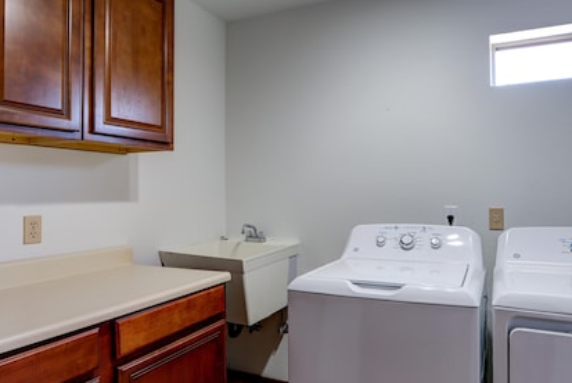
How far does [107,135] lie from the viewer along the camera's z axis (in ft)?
5.72

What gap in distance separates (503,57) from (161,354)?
210cm

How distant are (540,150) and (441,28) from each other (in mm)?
814

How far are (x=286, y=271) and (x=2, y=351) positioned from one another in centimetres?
155

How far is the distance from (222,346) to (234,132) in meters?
1.44

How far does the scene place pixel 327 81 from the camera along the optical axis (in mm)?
2489

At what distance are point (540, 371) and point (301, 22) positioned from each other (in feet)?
7.23

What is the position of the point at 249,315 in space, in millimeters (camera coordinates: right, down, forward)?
(-177, 645, 2222)

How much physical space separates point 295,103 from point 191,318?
1449 mm

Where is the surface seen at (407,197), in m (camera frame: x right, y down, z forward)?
(0.67, 0.03, 2.23)

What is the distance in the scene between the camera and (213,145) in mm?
2776

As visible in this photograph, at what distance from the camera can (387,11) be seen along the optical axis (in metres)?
2.28

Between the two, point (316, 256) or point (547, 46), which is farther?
point (316, 256)

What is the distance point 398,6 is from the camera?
2246 millimetres

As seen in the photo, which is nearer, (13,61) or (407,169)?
(13,61)

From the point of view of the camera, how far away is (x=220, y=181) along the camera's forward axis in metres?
2.83

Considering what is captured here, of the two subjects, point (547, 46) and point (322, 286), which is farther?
point (547, 46)

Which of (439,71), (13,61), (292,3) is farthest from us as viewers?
(292,3)

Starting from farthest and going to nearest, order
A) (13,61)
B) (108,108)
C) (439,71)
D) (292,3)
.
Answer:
(292,3) → (439,71) → (108,108) → (13,61)

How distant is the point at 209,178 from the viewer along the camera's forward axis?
274 cm

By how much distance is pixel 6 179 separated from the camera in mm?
1711

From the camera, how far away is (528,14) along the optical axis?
6.28 ft

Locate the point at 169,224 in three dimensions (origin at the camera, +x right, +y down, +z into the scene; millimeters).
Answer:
(-646, 183, 2456)
